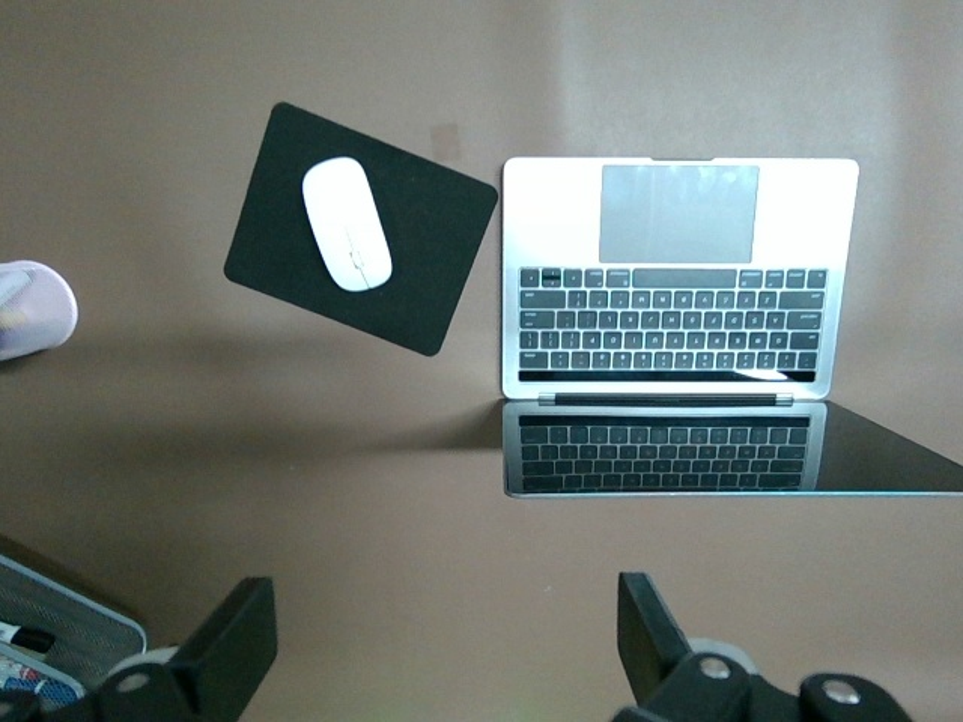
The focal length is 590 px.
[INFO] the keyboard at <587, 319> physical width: 0.09 meters
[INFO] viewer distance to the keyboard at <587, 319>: 0.52 meters
